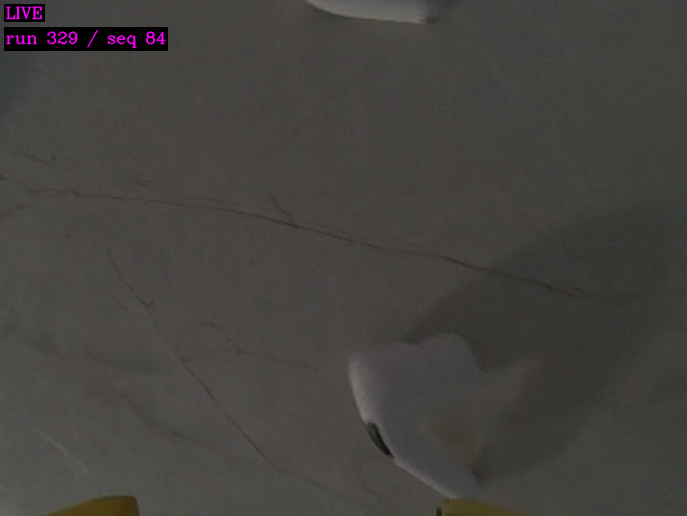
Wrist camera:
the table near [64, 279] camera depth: 0.164 m
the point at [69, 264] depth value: 0.163 m
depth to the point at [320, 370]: 0.145 m
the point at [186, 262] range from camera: 0.153 m
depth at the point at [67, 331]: 0.166 m
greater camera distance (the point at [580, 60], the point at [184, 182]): the point at [184, 182]
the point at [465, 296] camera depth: 0.134 m
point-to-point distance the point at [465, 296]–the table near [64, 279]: 0.092 m
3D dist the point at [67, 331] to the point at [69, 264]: 0.016 m
